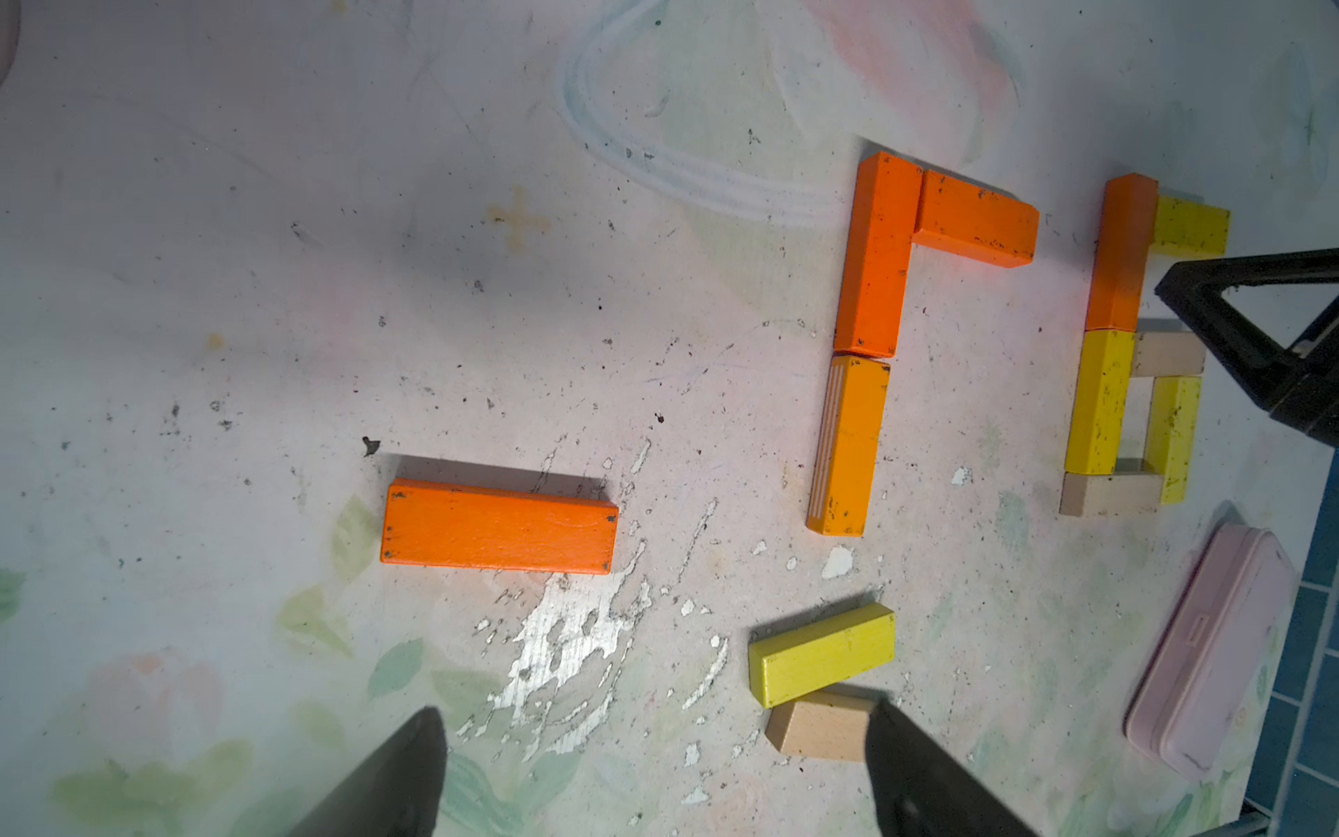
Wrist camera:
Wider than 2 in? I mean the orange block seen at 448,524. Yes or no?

no

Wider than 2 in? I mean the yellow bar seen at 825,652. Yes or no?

no

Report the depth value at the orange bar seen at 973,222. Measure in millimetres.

249 mm

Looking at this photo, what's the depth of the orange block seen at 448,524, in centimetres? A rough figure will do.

18 cm

